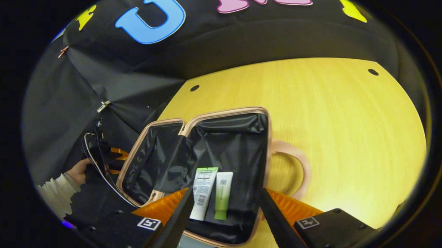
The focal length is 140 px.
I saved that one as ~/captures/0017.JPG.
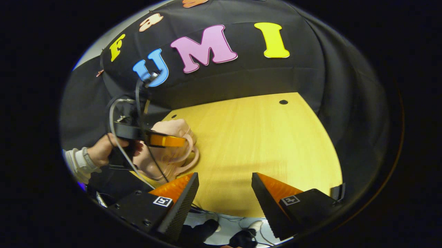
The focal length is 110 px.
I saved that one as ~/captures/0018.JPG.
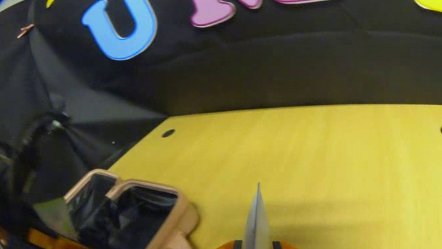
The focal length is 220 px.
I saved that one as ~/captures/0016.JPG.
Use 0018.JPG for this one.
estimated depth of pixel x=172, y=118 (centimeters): 89
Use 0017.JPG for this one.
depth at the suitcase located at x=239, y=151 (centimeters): 30
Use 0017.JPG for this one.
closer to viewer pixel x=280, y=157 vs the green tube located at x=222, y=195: green tube located at x=222, y=195
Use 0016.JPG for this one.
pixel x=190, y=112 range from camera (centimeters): 81
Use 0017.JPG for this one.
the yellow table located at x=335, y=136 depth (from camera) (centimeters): 24
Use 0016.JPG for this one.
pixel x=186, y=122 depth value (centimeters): 80
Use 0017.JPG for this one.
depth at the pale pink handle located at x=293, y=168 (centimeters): 24
